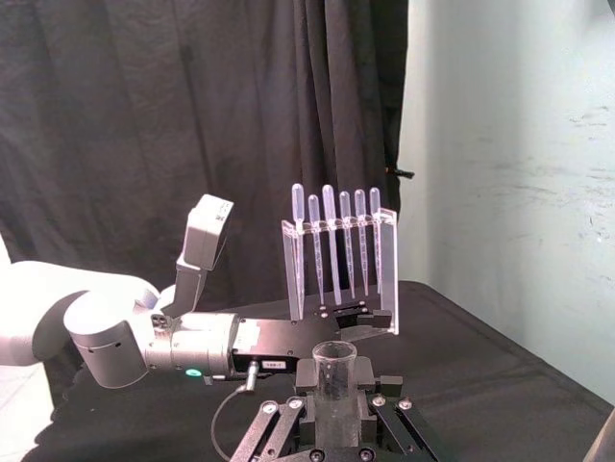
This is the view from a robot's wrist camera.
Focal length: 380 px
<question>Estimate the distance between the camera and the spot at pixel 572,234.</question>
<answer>74.5 centimetres</answer>
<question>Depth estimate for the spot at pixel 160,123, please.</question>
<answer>110.4 centimetres</answer>
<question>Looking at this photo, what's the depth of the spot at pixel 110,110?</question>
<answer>107.3 centimetres</answer>
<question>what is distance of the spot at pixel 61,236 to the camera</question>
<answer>112.5 centimetres</answer>
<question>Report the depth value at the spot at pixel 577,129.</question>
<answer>70.7 centimetres</answer>
